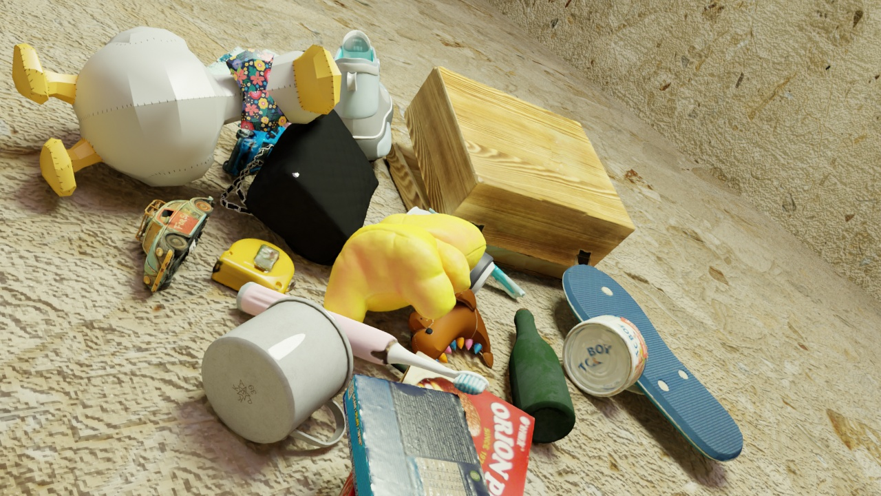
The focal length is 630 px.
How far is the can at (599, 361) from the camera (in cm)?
70.3
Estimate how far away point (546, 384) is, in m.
0.62
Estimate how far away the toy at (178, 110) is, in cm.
58.8
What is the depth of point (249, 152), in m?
0.70
